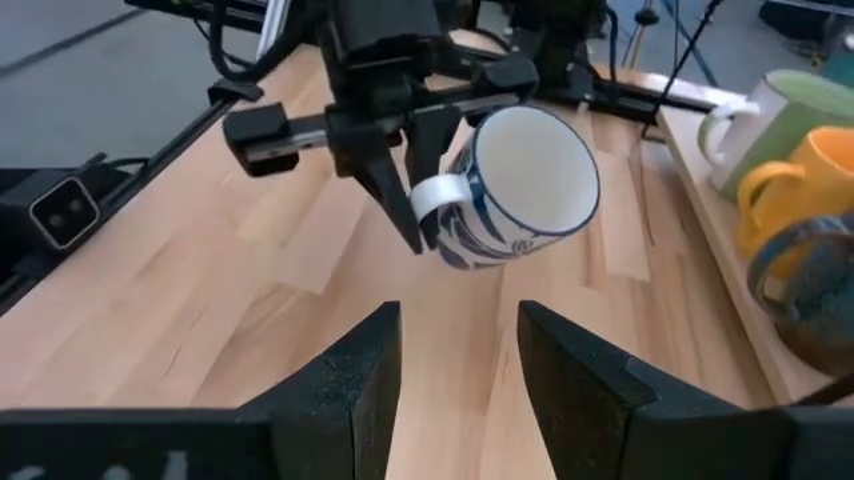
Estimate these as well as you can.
Would a 20 cm advance of the TCP along its approach vector fall short of the handle seen at 446,188? True or false? -> False
Need the left-right offset of the dark mug wrt the fingertips. -> Right by 24.0 cm
Depth estimate for the dark mug, please. -> 27.8 cm
